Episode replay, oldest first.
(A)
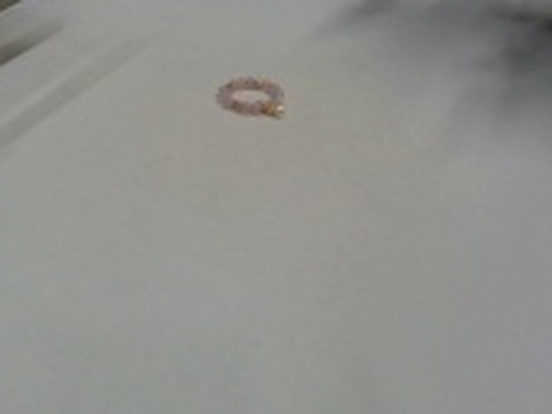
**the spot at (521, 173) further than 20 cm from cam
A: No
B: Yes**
B: Yes

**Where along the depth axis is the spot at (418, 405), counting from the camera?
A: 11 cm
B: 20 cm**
B: 20 cm

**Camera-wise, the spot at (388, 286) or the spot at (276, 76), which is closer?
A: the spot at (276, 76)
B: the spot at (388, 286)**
B: the spot at (388, 286)

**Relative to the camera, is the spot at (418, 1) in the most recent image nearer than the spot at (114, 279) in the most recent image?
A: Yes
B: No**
B: No

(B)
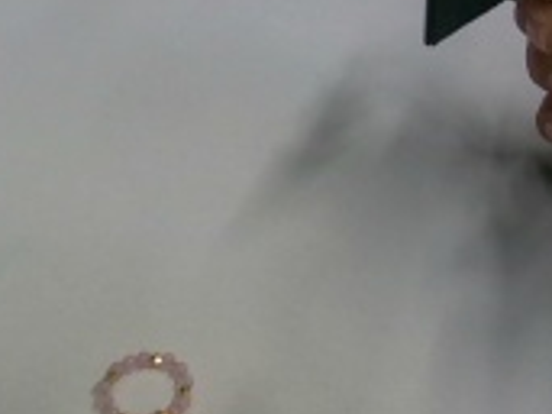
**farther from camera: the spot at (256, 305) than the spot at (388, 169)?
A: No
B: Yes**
A: No

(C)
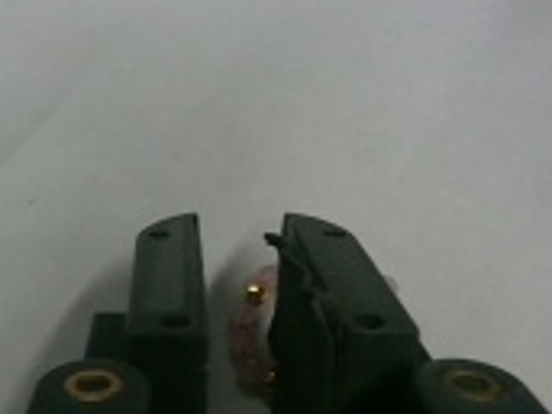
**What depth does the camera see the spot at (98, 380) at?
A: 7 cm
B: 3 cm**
A: 7 cm

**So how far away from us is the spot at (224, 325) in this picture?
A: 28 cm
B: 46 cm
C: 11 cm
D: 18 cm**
C: 11 cm

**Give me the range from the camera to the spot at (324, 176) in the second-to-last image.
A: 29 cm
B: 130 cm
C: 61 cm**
A: 29 cm

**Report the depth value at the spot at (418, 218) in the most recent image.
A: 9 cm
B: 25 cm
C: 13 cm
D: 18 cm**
C: 13 cm

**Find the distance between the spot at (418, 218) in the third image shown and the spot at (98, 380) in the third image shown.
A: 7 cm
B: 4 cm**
A: 7 cm

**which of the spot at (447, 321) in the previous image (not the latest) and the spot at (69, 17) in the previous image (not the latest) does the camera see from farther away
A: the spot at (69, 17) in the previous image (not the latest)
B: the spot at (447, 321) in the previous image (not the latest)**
A: the spot at (69, 17) in the previous image (not the latest)

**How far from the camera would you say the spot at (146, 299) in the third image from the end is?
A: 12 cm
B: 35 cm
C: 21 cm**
C: 21 cm

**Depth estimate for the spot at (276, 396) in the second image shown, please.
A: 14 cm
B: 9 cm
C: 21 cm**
C: 21 cm

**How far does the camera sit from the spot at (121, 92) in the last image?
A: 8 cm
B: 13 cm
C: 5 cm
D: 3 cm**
B: 13 cm

